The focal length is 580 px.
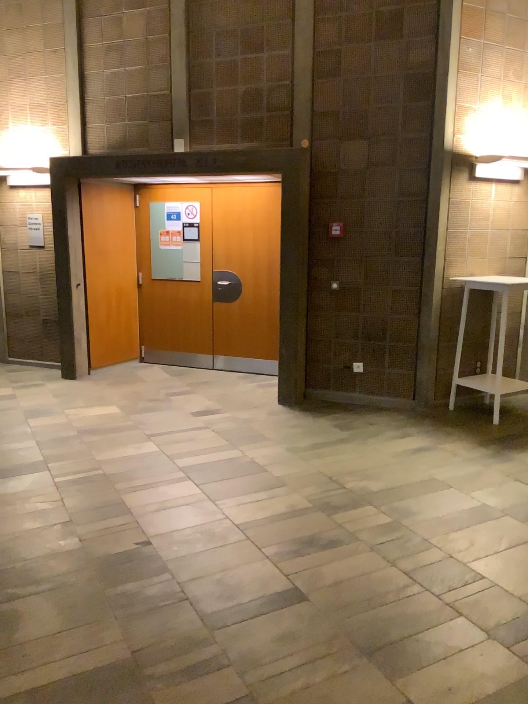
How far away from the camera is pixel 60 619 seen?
91.2 inches

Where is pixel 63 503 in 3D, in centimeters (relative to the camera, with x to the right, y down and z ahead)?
(-113, 90, 331)

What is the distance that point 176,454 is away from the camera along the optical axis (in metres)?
4.08

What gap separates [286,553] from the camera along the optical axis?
2.83m

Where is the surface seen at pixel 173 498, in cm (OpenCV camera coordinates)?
(-52, 89, 339)

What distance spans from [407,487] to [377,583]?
1.10 m

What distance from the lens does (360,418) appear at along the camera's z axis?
16.2 feet

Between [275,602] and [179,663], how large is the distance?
1.63ft

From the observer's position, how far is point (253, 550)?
9.33 feet

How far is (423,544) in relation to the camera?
9.57 feet

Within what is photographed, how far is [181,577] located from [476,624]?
1.24 m

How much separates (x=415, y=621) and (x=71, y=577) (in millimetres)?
1482

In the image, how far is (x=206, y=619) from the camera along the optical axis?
2.32 m

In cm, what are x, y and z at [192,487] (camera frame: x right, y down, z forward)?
(-43, 86, 354)

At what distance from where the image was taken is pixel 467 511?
329cm

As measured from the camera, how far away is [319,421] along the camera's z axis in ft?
16.0
